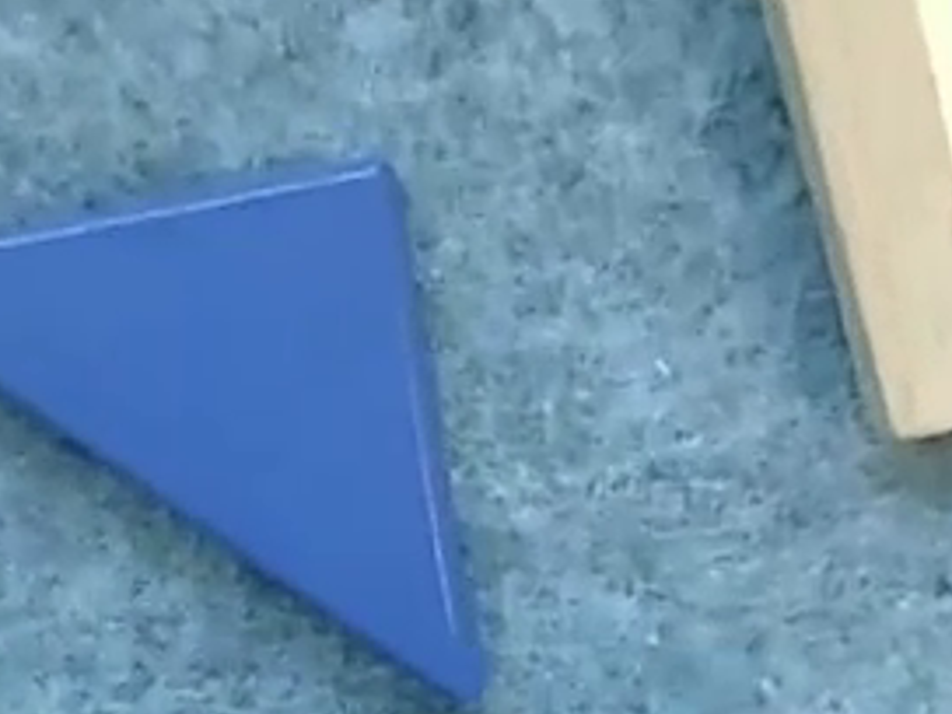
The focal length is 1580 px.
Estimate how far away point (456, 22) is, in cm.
12.7
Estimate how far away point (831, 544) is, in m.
0.135
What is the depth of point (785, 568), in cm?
13.5
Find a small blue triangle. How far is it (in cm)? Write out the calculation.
Pixel: (215, 334)
Opposite edges: (156, 492), (378, 161)
Apparent span = sqrt((378 - 156)^2 + (492 - 161)^2) = 399 px
True span ≈ 3.2 cm
Depth = focal length * true span / apparent span = 1580 * 3.2 / 399 = 12.7 cm
